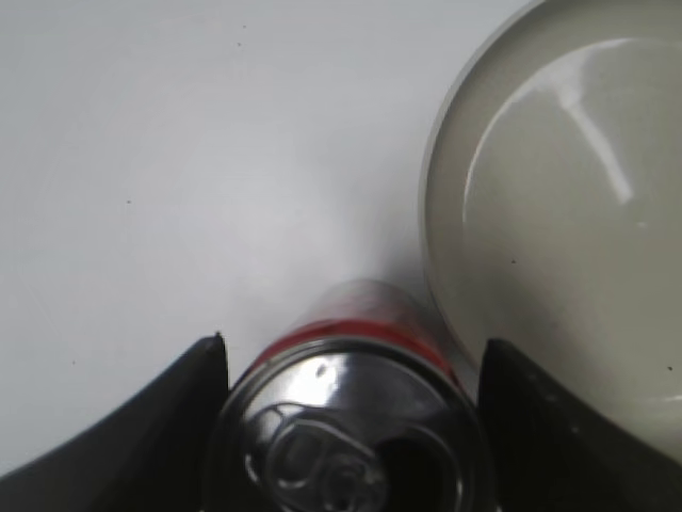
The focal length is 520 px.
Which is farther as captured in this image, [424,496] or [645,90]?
[645,90]

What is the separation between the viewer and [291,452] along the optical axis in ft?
0.284

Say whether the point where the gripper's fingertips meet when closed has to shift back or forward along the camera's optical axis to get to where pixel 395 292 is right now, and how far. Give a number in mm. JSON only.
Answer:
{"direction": "forward", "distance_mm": 91}

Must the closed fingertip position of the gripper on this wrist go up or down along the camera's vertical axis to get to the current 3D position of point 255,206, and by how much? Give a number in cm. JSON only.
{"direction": "up", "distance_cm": 4.8}

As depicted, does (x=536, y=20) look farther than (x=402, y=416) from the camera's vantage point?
Yes

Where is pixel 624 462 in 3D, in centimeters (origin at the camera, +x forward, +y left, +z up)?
(7.2, -3.8, -3.0)

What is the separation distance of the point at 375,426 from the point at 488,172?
15.3 cm

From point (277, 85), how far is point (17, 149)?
0.119 m

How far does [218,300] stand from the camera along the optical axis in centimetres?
22.8

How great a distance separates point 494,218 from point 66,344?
19.3 centimetres

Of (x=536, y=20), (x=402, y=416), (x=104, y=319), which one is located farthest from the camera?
(x=104, y=319)

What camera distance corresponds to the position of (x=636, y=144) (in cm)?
21.3

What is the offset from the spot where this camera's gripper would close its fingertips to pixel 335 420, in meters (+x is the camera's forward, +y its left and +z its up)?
(-0.033, 0.004, 0.003)

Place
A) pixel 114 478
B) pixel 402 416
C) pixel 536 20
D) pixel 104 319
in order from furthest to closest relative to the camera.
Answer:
1. pixel 104 319
2. pixel 536 20
3. pixel 402 416
4. pixel 114 478

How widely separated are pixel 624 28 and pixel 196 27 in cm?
17.8

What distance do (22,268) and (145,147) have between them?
76 mm

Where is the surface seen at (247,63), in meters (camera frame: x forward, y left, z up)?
(0.228, 0.042, 0.077)

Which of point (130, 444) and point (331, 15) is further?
point (331, 15)

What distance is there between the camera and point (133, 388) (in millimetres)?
229

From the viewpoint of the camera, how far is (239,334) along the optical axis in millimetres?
227

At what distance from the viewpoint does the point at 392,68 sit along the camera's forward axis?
0.225m

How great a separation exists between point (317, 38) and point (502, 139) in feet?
0.295

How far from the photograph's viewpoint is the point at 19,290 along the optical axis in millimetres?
233

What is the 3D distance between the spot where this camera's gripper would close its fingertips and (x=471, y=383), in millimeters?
113

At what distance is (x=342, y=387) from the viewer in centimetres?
8.9

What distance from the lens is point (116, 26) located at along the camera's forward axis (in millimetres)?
231

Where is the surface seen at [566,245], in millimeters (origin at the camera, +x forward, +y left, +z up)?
(215, -91, -2)
